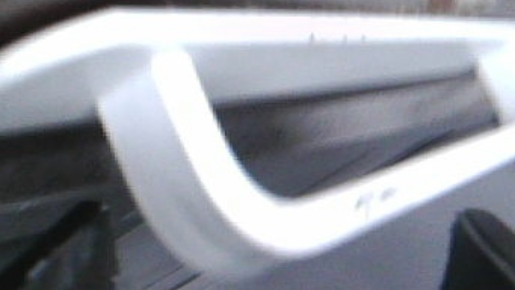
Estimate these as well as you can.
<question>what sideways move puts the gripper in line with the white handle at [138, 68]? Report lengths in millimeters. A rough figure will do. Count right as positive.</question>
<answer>-19</answer>
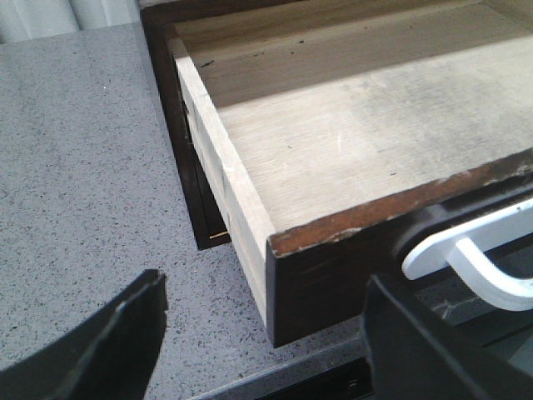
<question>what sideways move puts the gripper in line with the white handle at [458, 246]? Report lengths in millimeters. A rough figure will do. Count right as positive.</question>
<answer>77</answer>
